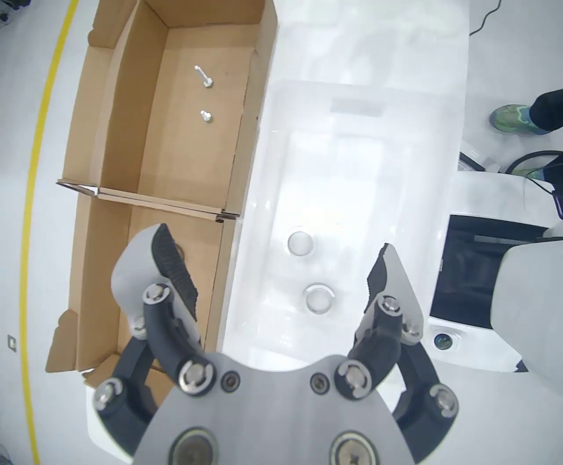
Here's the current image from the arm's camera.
measured depth of the pale shallow tray @ (352, 176) (cm) ... 30
nearest to cam (point (148, 253)|point (291, 283)) ... point (148, 253)
point (314, 335) ↔ the pale shallow tray @ (352, 176) distance (cm) ... 24
point (357, 240) / point (63, 219) distance (cm) ... 179
Euclidean distance point (291, 283) to point (148, 253) (cm) ... 25
closer one (point (462, 37), point (63, 219)) ... point (462, 37)
depth to point (357, 240) (cm) ... 30
point-to-point distance point (462, 37)–point (166, 158) (cm) ... 49
